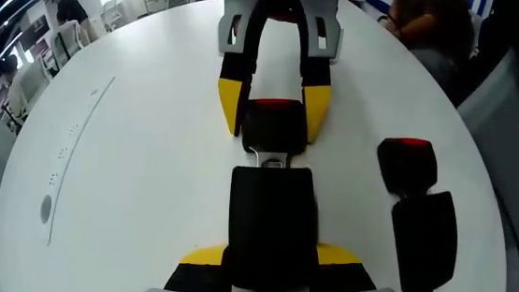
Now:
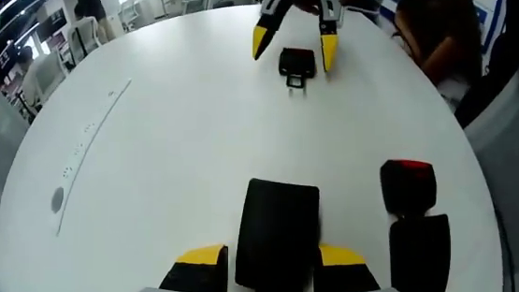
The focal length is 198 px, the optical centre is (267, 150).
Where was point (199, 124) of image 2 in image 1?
[185, 115]
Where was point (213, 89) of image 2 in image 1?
[198, 79]
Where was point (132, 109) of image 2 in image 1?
[116, 107]
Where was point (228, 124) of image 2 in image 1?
[215, 112]
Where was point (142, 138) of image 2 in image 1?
[127, 135]
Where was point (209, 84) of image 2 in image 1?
[193, 75]
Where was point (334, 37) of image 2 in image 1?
moved
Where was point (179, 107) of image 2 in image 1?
[163, 100]
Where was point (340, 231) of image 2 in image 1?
[341, 216]
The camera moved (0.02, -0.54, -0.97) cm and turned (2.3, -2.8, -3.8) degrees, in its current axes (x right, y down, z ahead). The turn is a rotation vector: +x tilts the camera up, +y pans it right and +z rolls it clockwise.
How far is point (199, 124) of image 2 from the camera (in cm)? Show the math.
Match in image 1: (185, 115)
Lens distortion: too large to triangulate
Depth: about 21.6 cm
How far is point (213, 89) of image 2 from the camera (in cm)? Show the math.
Match in image 1: (198, 79)
Lens distortion: too large to triangulate
Depth: about 25.4 cm
